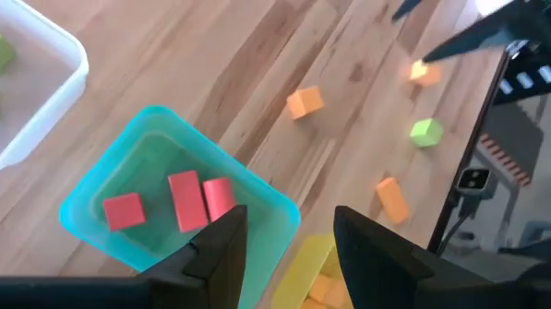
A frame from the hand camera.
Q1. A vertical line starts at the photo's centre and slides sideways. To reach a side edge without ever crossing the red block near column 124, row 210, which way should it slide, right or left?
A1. right

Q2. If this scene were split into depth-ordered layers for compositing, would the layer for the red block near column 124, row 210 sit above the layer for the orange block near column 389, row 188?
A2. yes

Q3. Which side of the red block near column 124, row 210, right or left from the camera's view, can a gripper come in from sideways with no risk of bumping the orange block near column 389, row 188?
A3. left

